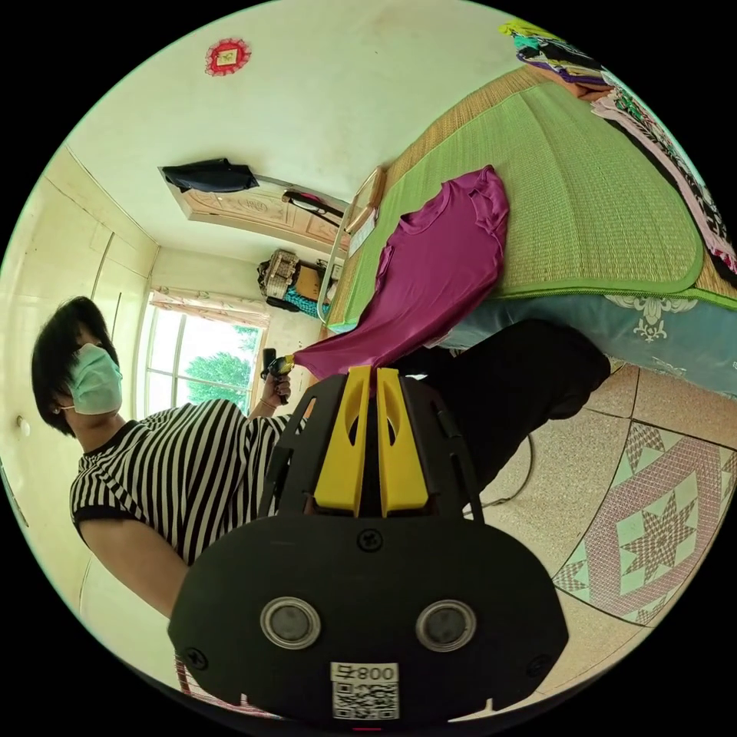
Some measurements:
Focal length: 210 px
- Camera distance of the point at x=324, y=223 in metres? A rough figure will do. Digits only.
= 1.8
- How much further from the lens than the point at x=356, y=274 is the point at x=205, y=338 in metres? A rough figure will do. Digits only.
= 1.7
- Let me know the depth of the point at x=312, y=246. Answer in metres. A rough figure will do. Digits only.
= 2.2
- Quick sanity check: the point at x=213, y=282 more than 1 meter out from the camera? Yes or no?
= yes
